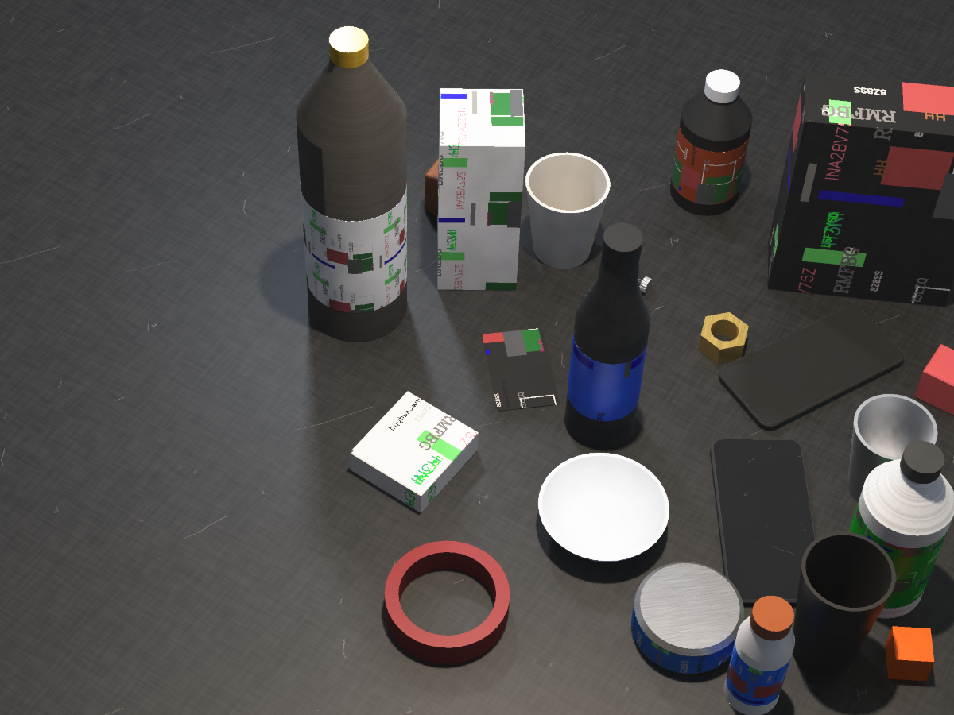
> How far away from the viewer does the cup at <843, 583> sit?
~144 cm
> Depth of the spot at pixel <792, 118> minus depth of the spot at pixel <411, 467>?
~31 cm
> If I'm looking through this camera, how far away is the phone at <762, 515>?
~154 cm
